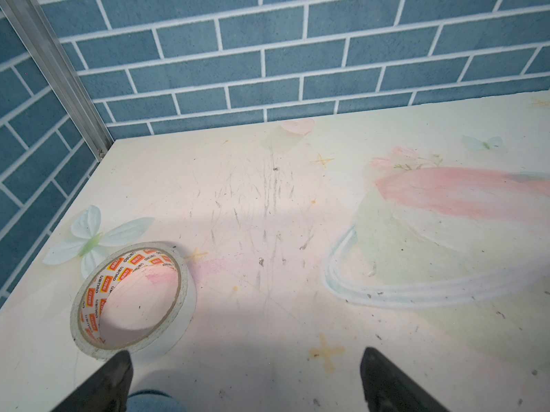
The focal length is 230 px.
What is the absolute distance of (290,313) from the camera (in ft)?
0.59

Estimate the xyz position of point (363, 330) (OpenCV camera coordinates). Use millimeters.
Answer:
(63, 85, 172)

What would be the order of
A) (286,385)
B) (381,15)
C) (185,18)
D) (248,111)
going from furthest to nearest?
1. (248,111)
2. (381,15)
3. (185,18)
4. (286,385)

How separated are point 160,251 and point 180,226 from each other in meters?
0.06

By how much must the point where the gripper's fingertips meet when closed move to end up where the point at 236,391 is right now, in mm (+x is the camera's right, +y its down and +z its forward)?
(-12, 58, 55)

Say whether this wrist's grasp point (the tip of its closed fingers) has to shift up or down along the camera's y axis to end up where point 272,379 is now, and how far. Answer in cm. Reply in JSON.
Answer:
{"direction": "down", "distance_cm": 5.2}

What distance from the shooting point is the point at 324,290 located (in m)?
0.19

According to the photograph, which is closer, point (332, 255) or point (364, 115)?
point (332, 255)

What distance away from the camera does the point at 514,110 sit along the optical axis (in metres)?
0.38

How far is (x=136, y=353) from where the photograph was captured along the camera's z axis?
0.14m

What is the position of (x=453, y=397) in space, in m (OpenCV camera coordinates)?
(0.107, 0.108, 0.147)

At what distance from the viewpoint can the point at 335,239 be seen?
23.2 cm

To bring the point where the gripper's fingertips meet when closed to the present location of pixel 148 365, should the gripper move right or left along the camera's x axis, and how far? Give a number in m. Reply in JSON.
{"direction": "left", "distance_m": 0.080}

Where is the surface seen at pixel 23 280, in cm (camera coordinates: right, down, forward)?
(-25.9, 7.0, 20.1)

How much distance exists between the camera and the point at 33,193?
0.28 m

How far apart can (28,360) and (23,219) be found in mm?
202

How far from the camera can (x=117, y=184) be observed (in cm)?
30.1

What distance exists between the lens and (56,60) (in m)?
0.32

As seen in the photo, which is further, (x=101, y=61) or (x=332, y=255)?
(x=101, y=61)

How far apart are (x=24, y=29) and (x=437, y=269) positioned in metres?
0.55

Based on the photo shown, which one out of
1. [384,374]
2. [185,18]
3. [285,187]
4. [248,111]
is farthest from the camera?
[248,111]

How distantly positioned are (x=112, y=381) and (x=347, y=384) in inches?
5.51

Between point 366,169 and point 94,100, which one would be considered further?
point 94,100

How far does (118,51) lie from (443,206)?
47.6 centimetres

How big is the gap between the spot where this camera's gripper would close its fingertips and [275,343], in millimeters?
86

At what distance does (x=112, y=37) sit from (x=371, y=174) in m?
0.41

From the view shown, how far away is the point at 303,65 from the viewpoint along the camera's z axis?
392 mm
